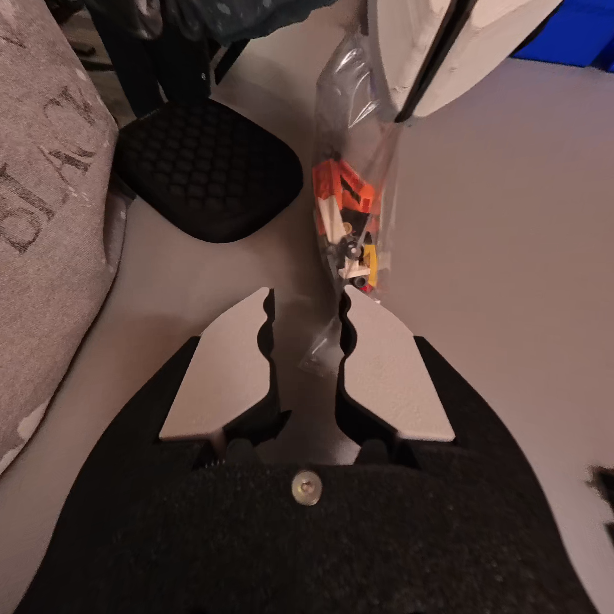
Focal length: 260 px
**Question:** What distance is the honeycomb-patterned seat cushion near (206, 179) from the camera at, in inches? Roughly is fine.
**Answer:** 9 in

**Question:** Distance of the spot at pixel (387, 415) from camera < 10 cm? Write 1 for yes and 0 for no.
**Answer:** 1

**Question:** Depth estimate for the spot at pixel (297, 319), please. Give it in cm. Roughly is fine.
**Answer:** 19 cm

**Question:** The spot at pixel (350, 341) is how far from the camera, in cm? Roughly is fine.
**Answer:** 10 cm

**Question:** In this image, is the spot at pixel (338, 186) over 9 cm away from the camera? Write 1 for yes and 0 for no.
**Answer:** 1

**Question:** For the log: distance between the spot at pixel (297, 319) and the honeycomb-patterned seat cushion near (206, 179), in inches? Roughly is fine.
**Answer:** 6 in

